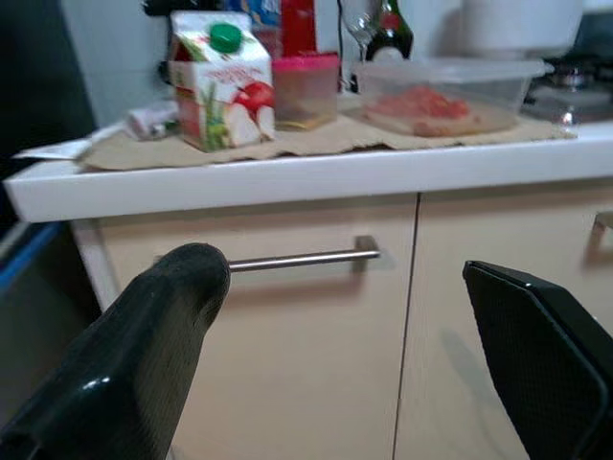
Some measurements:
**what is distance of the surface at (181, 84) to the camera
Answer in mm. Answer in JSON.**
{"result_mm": 335}

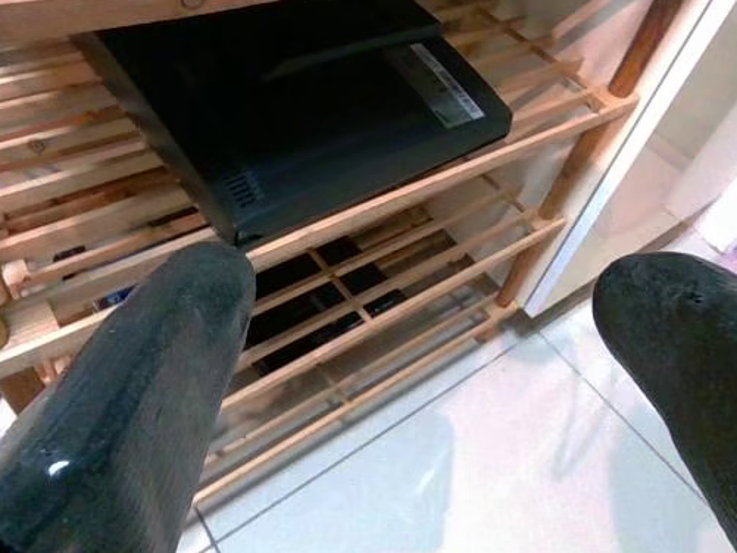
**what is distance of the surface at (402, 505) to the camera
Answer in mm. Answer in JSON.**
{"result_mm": 768}

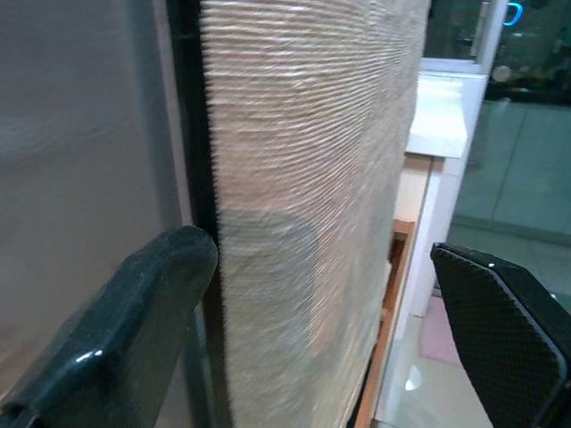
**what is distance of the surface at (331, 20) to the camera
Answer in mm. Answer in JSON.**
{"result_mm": 95}

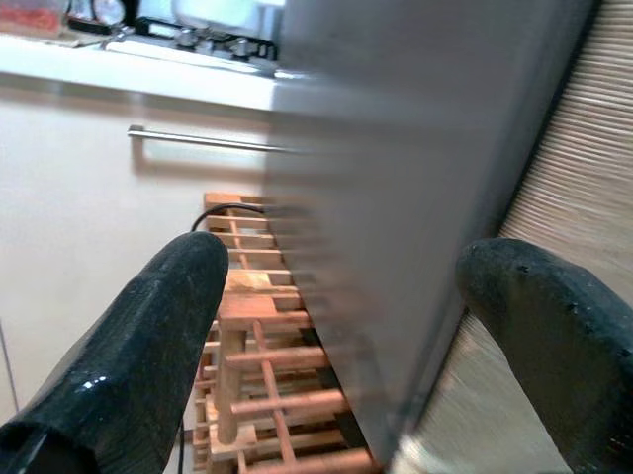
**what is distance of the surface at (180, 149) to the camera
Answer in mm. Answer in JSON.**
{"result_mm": 533}

